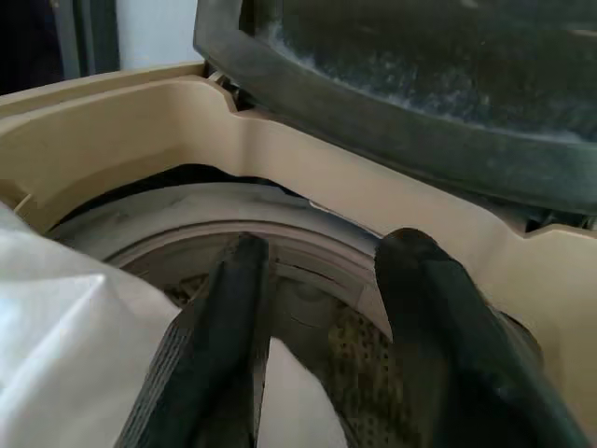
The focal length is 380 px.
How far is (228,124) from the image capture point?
379mm

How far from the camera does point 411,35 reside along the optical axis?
11.96 inches

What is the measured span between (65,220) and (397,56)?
1.090ft

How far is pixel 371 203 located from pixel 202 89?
199mm

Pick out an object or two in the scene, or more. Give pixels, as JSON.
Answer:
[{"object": "drum", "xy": [317, 308]}]

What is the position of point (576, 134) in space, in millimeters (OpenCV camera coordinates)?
(199, -60, 270)

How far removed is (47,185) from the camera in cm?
29.1

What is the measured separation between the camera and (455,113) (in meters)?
0.302

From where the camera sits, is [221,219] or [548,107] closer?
[548,107]

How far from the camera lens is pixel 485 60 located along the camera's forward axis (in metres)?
0.287

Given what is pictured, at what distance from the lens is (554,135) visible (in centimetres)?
27.6

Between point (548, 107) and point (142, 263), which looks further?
point (142, 263)

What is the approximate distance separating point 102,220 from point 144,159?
2.97 inches

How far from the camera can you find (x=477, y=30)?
11.21 inches

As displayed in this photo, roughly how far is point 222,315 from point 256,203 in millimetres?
395

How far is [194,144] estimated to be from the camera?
0.406m

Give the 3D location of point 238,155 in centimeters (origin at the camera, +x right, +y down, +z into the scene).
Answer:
(-6.3, -6.6, 39.4)
